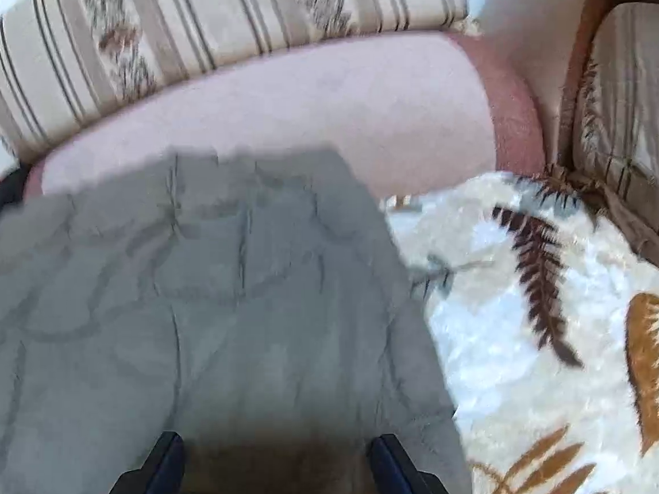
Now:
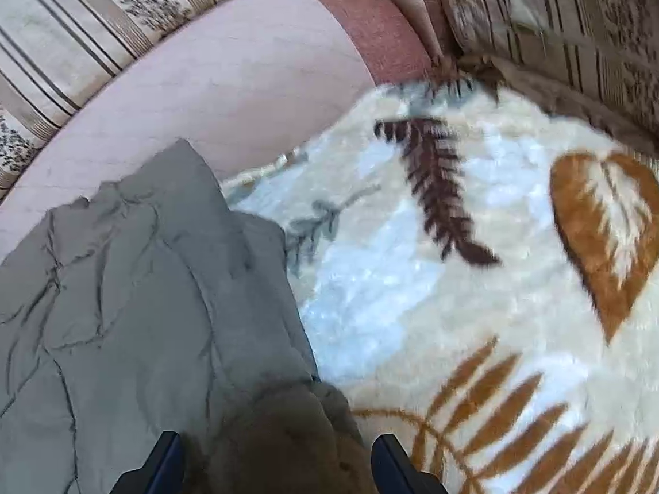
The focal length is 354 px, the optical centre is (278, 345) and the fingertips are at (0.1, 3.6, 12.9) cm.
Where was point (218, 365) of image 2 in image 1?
[388, 374]
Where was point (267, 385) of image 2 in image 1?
[428, 406]
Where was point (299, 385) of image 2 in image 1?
[449, 414]
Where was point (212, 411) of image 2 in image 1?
[384, 413]
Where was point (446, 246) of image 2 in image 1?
[543, 337]
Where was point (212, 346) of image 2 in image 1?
[385, 355]
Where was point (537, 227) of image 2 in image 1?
[612, 347]
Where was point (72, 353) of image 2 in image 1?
[195, 304]
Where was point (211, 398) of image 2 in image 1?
[383, 401]
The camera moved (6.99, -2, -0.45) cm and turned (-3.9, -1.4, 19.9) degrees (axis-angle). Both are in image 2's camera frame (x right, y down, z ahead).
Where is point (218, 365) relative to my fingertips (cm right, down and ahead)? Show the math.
Match in image 1: (388, 374)
Lens distortion: small
Without the rotation = (388, 374) rotated by (3.9, 1.4, -19.9) degrees = (397, 310)
Parallax in x = 397 - 218 = 179 px
Pixels from centre = 397 - 278 = 119 px
Depth = (focal length * move right - pixels from centre * move ahead) / parallax = (354 * 6.99 - 119 * (-0.45)) / 179 = (2474.46 - (-53.55)) / 179 = 2528.01 / 179 = 14.1 cm
Right of the camera = (x - centre x) * depth / focal length = (218 - 278) * 14.1 / 354 = -2.4 cm
Down from the camera = (y - centre y) * depth / focal length = (365 - 345) * 14.1 / 354 = 0.8 cm
From the fingertips = (right, down, depth) - fingertips = (-2.4, 0.8, 14.1) - (0.1, 3.6, 12.9) = (-2.5, -2.8, 1.2) cm
Would closing now pinch that exact spot? no
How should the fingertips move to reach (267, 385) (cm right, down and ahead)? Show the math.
Match in image 1: (428, 406)
Lens distortion: small
Without the rotation = (428, 406) rotated by (3.9, 1.4, -19.9) degrees = (445, 326)
Parallax in x = 445 - 267 = 178 px
Pixels from centre = 445 - 278 = 167 px
Depth = (focal length * move right - pixels from centre * move ahead) / parallax = (354 * 6.99 - 167 * (-0.45)) / 178 = (2474.46 - (-75.15)) / 178 = 2549.61 / 178 = 14.3 cm
Right of the camera = (x - centre x) * depth / focal length = (267 - 278) * 14.3 / 354 = -0.4 cm
Down from the camera = (y - centre y) * depth / focal length = (385 - 345) * 14.3 / 354 = 1.6 cm
From the fingertips = (right, down, depth) - fingertips = (-0.4, 1.6, 14.3) - (0.1, 3.6, 12.9) = (-0.5, -2.0, 1.4) cm
Would closing now pinch that exact spot? no
